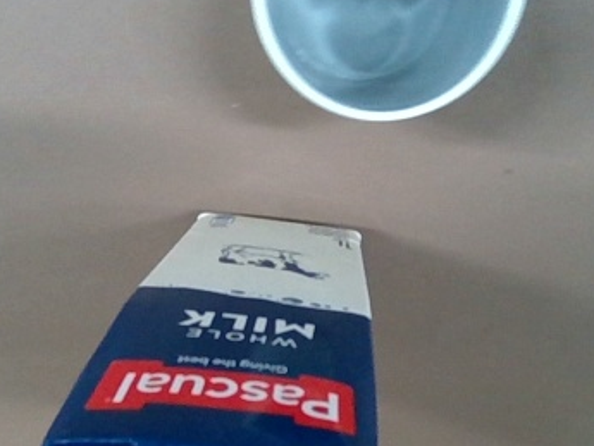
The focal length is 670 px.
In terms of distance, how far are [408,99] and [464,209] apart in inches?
4.09

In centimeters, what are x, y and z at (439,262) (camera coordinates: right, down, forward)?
(6.9, 2.0, 32.7)

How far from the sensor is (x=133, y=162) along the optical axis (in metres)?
0.317

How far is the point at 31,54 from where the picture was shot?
30.4cm

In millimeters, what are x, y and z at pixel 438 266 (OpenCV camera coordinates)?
(68, 21, 327)

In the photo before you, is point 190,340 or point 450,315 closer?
point 190,340

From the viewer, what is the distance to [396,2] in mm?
290

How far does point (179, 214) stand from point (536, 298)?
179mm

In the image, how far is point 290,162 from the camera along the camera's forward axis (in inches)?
12.40

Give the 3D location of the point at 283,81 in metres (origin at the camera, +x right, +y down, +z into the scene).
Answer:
(-0.007, -0.063, 0.305)

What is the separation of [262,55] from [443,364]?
177 millimetres

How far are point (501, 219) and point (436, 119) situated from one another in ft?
0.189

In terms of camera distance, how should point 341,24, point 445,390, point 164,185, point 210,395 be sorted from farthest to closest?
point 445,390 → point 164,185 → point 341,24 → point 210,395

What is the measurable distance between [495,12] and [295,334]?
0.122 m

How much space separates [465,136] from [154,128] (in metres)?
0.143

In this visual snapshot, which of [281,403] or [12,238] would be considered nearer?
[281,403]

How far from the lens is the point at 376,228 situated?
32.3cm

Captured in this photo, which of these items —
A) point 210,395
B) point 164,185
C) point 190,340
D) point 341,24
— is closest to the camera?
point 210,395

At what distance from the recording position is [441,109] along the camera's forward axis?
1.007ft

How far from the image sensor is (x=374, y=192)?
318 millimetres

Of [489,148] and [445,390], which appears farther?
[445,390]

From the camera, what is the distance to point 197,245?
24.1 cm

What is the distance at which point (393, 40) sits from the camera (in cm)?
29.4
